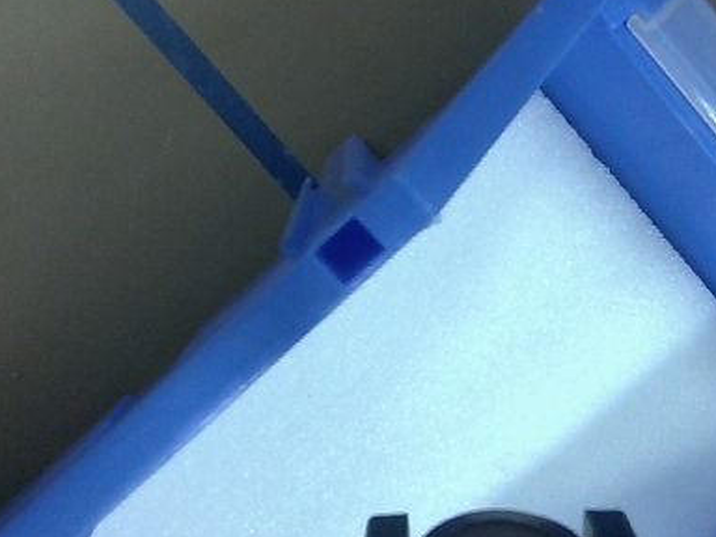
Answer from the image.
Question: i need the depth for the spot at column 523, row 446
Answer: 308 mm, roughly.

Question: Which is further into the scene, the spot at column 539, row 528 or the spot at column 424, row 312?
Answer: My answer is the spot at column 424, row 312.

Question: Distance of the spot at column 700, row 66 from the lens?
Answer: Estimated at 208 mm.

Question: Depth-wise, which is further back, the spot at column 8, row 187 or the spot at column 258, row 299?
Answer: It's the spot at column 8, row 187.

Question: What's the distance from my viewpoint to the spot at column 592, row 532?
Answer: It's roughly 142 mm from the lens.

